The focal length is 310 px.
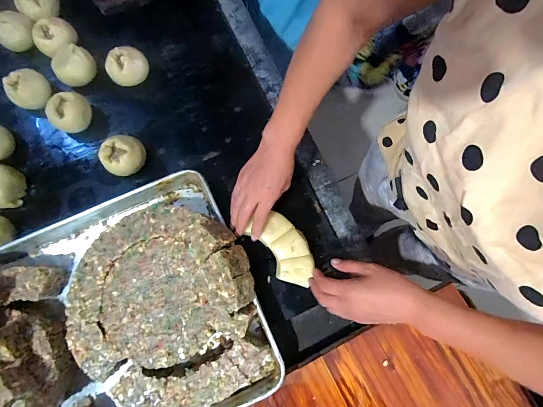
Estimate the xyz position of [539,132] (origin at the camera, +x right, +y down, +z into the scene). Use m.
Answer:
(0.178, -0.047, 0.204)

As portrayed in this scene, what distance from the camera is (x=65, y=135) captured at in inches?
24.38

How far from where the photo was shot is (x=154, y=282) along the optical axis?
0.506 m

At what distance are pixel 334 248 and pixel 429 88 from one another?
0.369 meters

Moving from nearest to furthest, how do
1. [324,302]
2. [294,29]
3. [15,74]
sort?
[324,302] < [15,74] < [294,29]

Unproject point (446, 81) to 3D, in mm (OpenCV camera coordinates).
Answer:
(137, -96, 240)

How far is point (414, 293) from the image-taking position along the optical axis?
365mm

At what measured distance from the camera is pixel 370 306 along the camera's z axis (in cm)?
38.9

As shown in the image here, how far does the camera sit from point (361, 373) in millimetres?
495

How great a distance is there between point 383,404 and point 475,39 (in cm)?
51.2

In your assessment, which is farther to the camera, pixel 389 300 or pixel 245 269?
pixel 245 269

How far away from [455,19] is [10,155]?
74.8cm

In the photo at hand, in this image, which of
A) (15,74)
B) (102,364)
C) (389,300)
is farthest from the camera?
(15,74)

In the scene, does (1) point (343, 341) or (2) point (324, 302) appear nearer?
(2) point (324, 302)

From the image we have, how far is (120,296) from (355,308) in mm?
373

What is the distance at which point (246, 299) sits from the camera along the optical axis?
47.7 cm

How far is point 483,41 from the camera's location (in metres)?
0.207

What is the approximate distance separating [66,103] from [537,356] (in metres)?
0.769

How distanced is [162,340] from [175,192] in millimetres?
260

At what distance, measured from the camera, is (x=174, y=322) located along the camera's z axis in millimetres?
491

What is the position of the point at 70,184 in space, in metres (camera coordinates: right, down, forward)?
(-0.400, -0.038, 0.607)

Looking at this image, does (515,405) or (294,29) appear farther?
(294,29)

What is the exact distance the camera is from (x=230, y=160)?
2.013 ft
